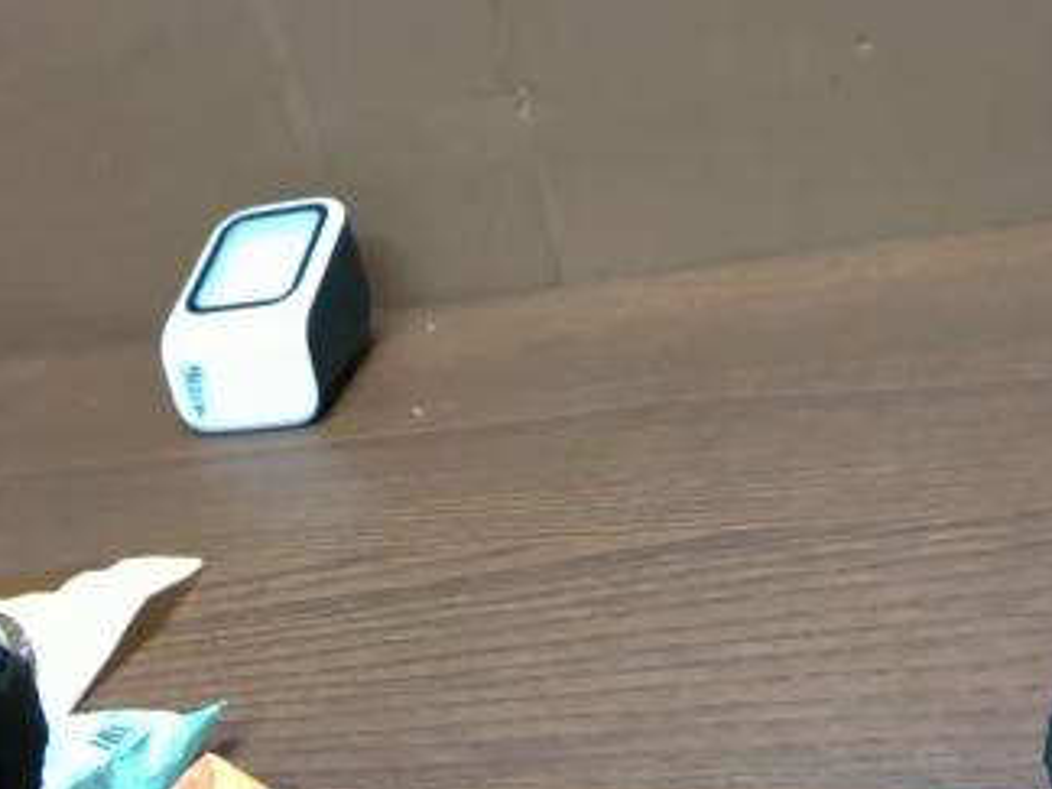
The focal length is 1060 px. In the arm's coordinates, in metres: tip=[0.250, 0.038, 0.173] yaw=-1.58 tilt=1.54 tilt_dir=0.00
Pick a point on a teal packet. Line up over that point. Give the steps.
Teal packet: pixel (121, 754)
Where the gripper would land: below the picture
Error right in the picture ≈ -0.184 m
Error up in the picture ≈ 0.171 m
Picture right, in the arm's axes = (cos(yaw), sin(yaw)) = (cos(-1.58), sin(-1.58)) = (-0.009, -1.000)
Picture up, in the arm's axes = (-sin(yaw), cos(yaw)) = (1.000, -0.009)
Move = error right × picture right + error up × picture up = -0.184 × (-0.009, -1.000) + 0.171 × (1.000, -0.009) = (0.173, 0.182) m
Target = tip + move = (0.250, 0.038) + (0.173, 0.182) = (0.423, 0.220) m
Distance to move = √(0.173² + 0.182²) = 0.251 m
Lined up to begin with (within 0.02 m)? 0.251 ≥ 0.02, so no
